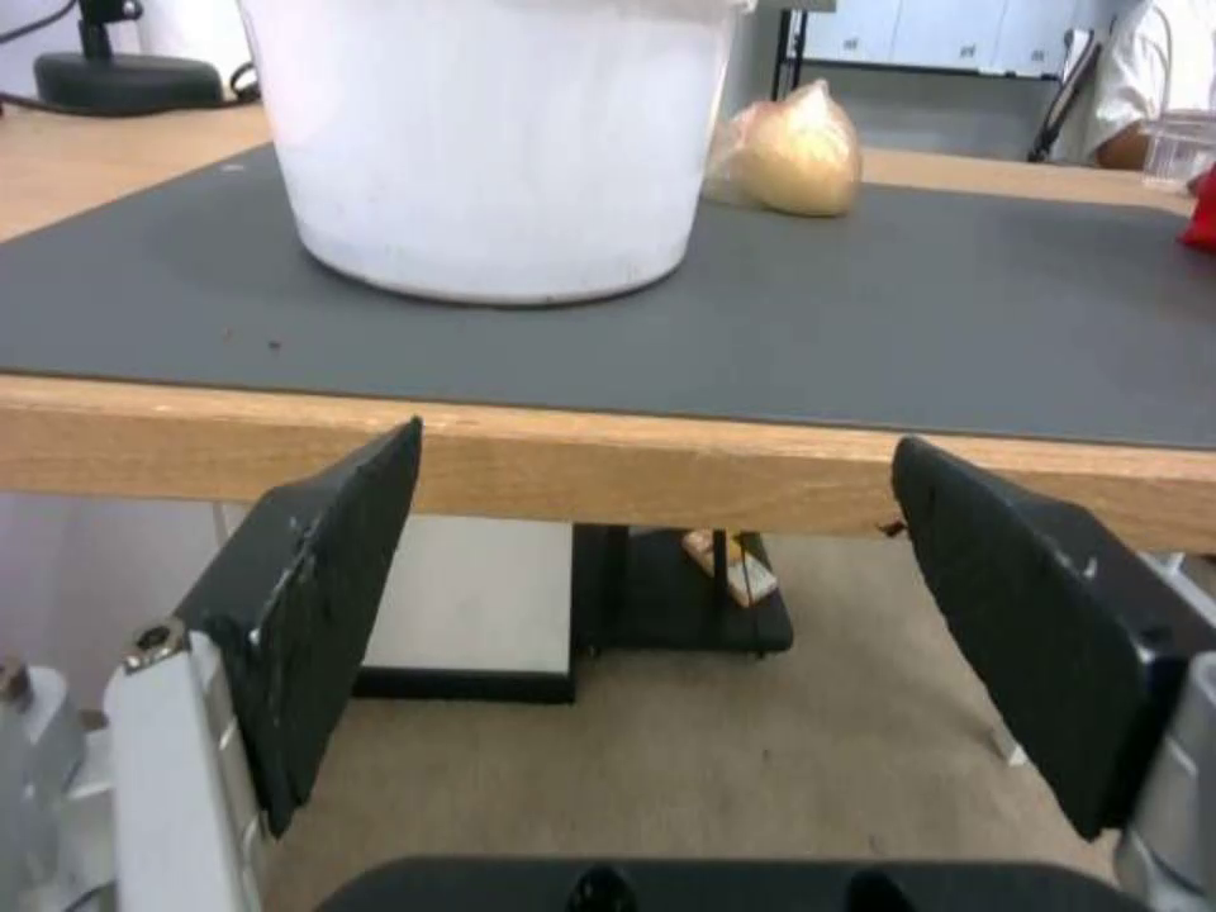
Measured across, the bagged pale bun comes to 8.3 cm.
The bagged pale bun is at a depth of 39.4 cm.
